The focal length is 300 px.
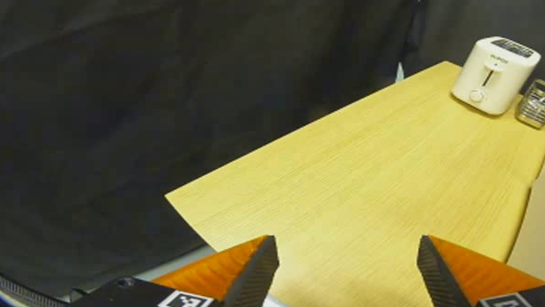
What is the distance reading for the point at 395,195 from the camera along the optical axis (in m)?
0.34

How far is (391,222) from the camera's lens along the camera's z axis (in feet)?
1.02

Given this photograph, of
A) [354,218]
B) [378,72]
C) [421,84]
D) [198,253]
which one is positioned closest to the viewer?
[354,218]

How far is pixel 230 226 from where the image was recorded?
0.32 meters

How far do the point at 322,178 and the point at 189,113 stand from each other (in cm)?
29.8

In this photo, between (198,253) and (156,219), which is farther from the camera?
(198,253)

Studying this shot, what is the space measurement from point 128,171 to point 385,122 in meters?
0.48

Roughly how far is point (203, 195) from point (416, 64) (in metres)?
0.76

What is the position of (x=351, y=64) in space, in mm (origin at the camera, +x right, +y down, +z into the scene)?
(202, -271, 728)

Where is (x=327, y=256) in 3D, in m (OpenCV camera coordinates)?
(0.051, 0.122, 0.284)

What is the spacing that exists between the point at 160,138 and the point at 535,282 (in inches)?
22.04

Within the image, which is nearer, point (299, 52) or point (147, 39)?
point (147, 39)

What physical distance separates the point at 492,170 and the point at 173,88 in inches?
21.48

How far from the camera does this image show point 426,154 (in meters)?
0.39

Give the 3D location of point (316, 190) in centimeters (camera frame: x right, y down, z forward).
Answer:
(5.2, 5.1, 35.2)

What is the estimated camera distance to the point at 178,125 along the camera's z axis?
1.743 feet

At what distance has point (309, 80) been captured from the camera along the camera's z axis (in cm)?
63.6

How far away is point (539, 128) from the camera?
0.43m

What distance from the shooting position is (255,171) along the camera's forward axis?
376 millimetres

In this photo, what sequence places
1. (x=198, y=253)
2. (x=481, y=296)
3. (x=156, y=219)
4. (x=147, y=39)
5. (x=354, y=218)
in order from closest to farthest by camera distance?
(x=481, y=296), (x=354, y=218), (x=147, y=39), (x=156, y=219), (x=198, y=253)

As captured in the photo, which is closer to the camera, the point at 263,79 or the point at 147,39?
the point at 147,39

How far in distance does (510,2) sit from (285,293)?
81.2 centimetres

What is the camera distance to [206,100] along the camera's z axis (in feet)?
1.75
